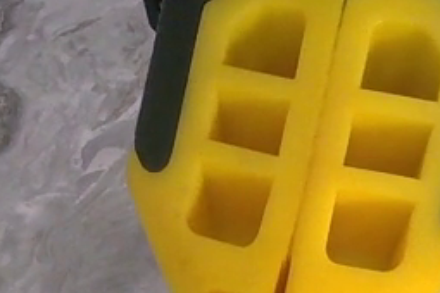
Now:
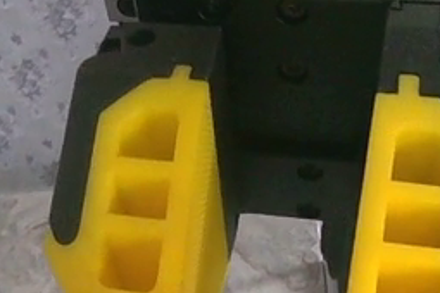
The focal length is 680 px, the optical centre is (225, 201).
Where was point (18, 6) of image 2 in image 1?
out of view
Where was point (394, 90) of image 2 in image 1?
moved
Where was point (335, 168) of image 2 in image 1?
moved
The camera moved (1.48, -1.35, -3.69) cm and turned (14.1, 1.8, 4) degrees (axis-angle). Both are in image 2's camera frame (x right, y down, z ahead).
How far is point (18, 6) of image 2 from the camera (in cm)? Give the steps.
Same point in image 1: out of view, so can't triangulate
Estimated depth: about 70.8 cm
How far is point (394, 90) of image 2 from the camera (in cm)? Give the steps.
Same point in image 1: it moved, so can't triangulate
Estimated depth: about 11.9 cm
